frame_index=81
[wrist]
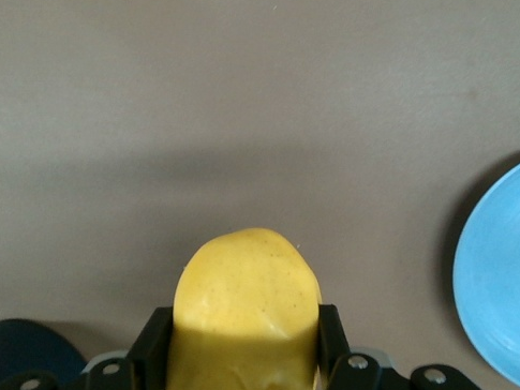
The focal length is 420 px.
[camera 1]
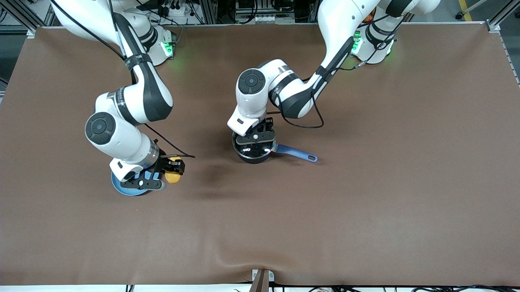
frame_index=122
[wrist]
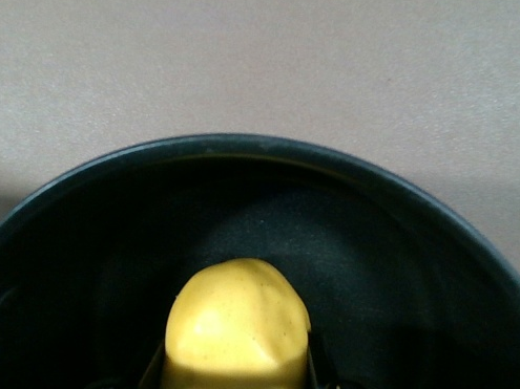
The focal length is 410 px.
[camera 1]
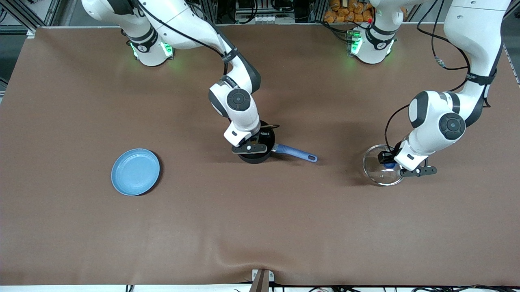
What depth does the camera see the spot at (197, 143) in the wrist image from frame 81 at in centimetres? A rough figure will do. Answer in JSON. {"value_cm": 34}
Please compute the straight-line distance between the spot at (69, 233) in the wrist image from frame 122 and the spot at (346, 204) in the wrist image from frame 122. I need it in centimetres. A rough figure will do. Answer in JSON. {"value_cm": 10}
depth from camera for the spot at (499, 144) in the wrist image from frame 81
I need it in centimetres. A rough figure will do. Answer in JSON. {"value_cm": 31}
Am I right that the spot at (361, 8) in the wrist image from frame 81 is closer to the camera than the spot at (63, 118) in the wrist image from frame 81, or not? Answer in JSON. {"value": true}
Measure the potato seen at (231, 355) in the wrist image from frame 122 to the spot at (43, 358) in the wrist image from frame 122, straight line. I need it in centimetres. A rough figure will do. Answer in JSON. {"value_cm": 7}
